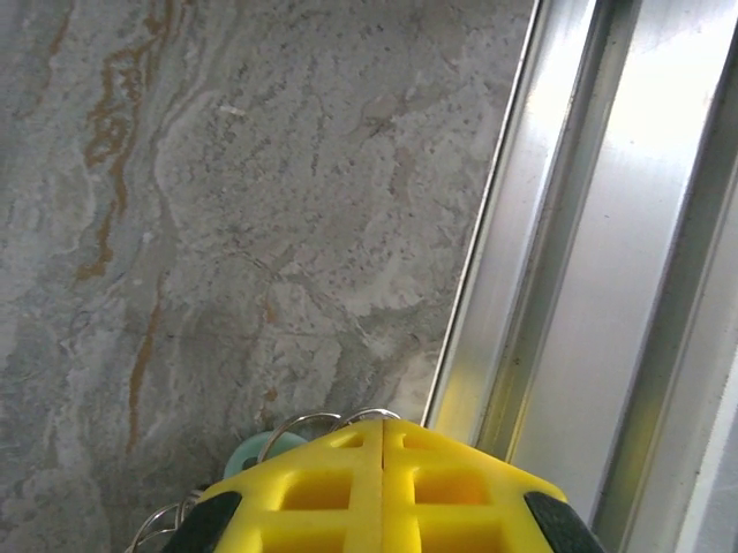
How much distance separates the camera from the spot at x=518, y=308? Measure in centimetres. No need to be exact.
10 centimetres
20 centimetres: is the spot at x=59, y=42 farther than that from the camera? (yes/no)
no
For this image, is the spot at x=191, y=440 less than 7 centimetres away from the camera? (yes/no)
no
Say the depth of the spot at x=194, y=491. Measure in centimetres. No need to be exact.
10 centimetres
